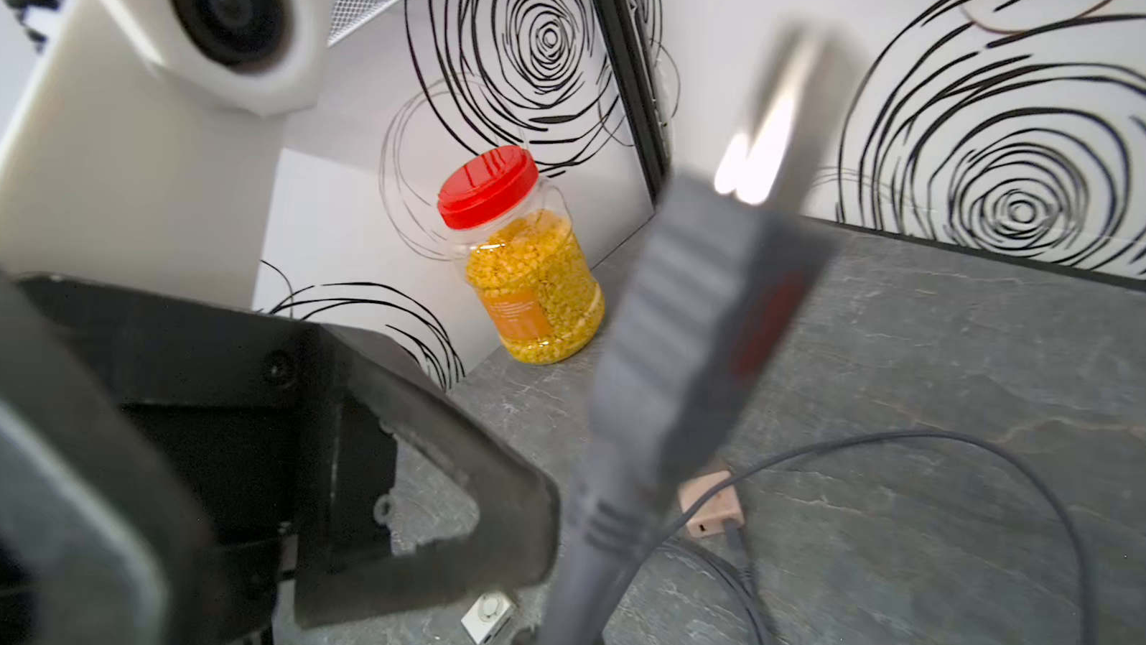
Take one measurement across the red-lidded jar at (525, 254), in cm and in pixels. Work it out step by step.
Physical span ≈ 12.6 cm
Edges: (467, 279), (574, 235)
Apparent span = √((574 − 467)² + (279 − 235)²) = 116 px
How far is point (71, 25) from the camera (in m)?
0.083
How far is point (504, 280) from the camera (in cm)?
50.6
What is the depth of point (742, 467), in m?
0.389
